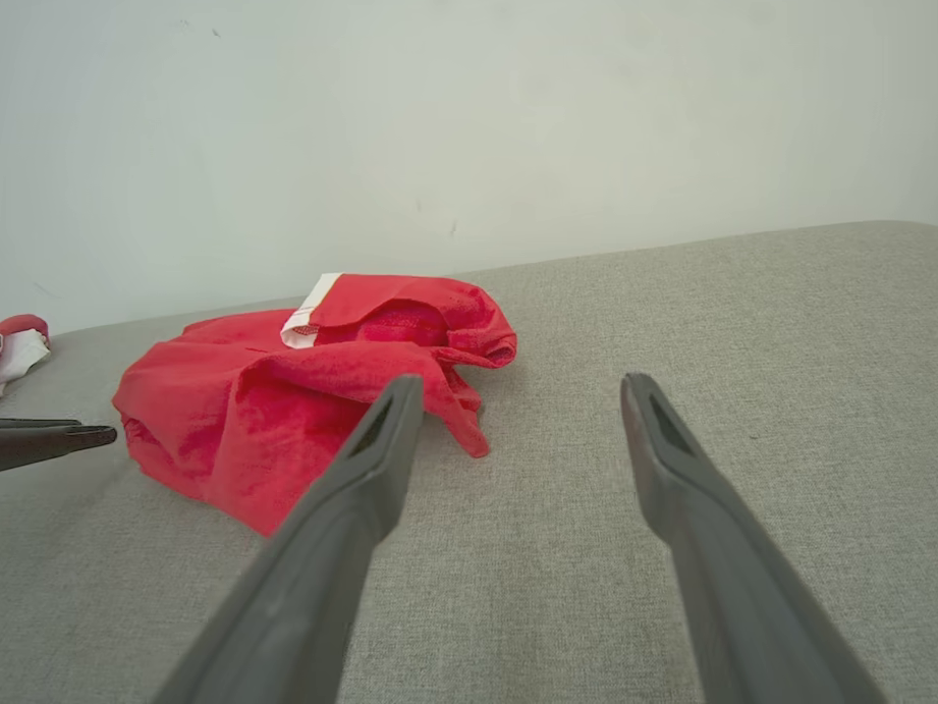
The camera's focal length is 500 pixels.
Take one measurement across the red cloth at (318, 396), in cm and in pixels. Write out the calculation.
Physical size ≈ 21.0 cm
Opposite edges: (139, 463), (509, 326)
Size in the image = √((509 - 139)² + (463 - 326)²) = 395 px
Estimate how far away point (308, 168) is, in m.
0.552
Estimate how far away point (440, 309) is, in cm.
27.3
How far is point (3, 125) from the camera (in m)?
0.532
